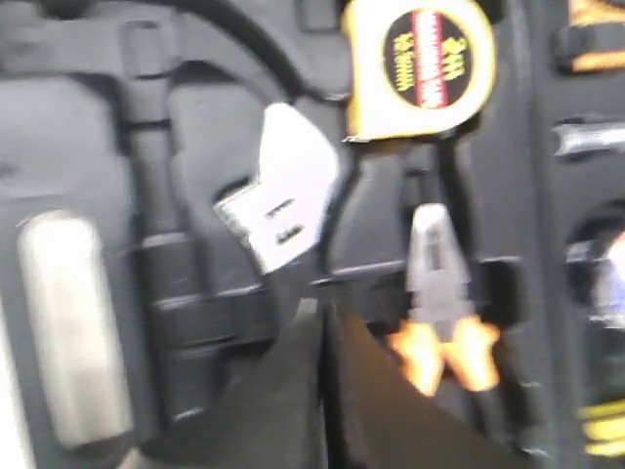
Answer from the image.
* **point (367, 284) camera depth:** 0.20 m
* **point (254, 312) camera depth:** 0.19 m
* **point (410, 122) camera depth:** 0.19 m
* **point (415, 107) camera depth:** 0.19 m
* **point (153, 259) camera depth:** 0.18 m
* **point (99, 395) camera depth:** 0.18 m
